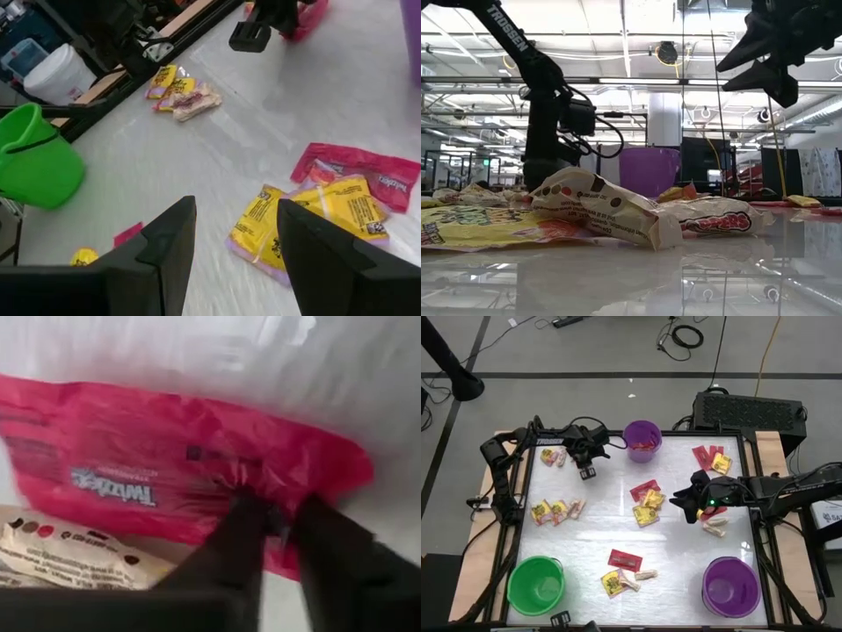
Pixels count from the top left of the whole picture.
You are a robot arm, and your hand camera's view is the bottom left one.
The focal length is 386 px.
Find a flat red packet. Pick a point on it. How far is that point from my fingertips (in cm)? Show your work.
Where the fingertips would meet: pixel (282, 514), depth ~ 11.0 cm
Flat red packet: pixel (136, 467), depth ~ 9.4 cm
Ahead = object depth - fingertip depth = 9.4 - 11.0 = -1.6 cm
Right of the fingertips ~ -3.7 cm
Down from the fingertips ~ -1.4 cm
Distance = sqrt(ahead**2 + right**2 + down**2) = sqrt((-1.6)**2 + (-3.7)**2 + (-1.4)**2) = 4.3 cm
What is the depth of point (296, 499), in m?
0.09
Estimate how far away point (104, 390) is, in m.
0.09
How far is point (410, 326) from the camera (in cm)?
7.2
